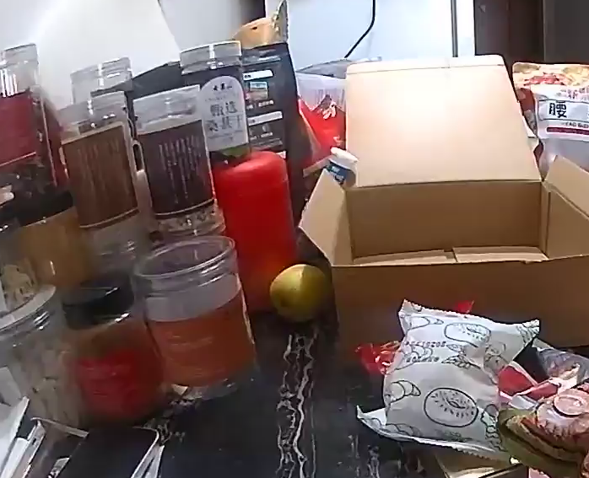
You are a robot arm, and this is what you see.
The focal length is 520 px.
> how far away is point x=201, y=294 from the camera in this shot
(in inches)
about 14.9 inches
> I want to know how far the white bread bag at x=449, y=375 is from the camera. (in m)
about 0.250 meters
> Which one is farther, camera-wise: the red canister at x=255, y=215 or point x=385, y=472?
the red canister at x=255, y=215
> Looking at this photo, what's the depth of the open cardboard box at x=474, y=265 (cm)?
about 36.5 centimeters
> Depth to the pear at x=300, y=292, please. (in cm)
about 47.5 centimeters
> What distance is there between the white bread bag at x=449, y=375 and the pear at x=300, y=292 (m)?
about 0.237 meters
